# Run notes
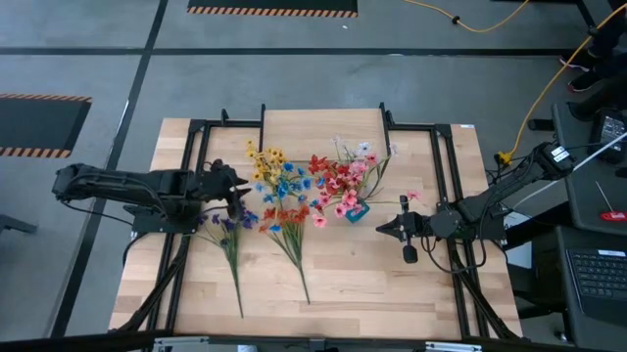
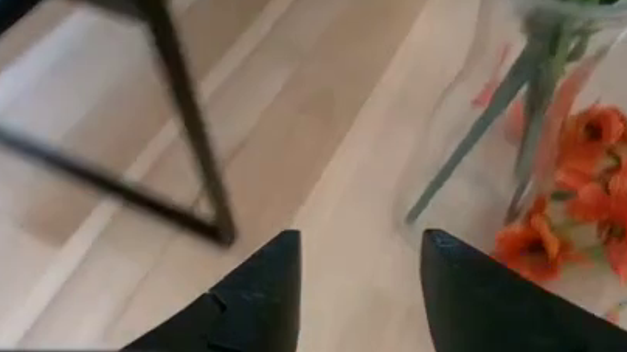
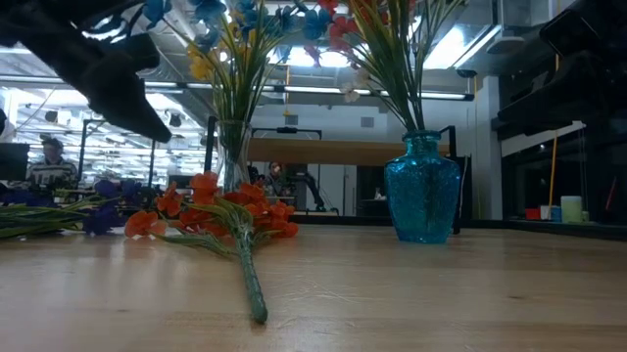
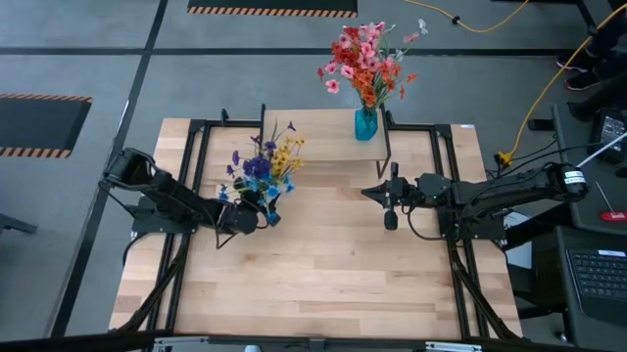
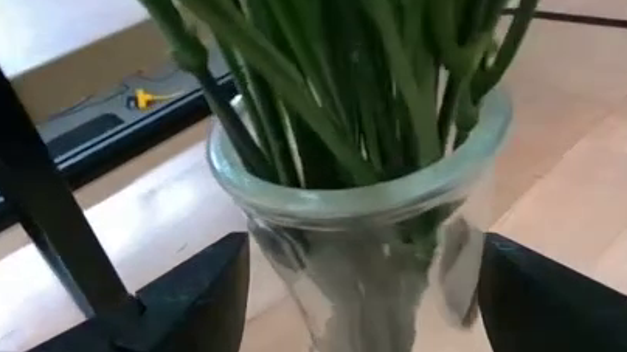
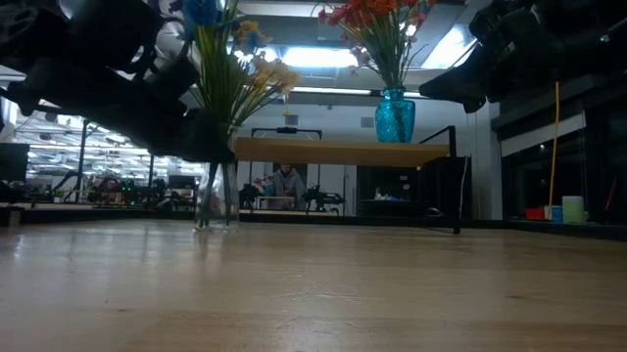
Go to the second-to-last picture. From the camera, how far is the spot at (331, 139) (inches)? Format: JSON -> {"estimate_in": 3.0}
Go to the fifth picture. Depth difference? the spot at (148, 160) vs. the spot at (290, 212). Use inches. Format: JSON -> {"estimate_in": 11.5}
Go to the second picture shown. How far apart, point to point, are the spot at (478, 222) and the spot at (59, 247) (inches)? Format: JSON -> {"estimate_in": 8.2}
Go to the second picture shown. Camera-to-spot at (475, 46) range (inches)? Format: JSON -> {"estimate_in": 12.5}
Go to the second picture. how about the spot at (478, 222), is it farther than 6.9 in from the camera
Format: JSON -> {"estimate": true}
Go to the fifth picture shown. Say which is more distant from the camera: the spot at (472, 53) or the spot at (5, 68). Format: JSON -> {"estimate": "spot at (5, 68)"}
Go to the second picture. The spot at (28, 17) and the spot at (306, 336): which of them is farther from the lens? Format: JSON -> {"estimate": "spot at (28, 17)"}
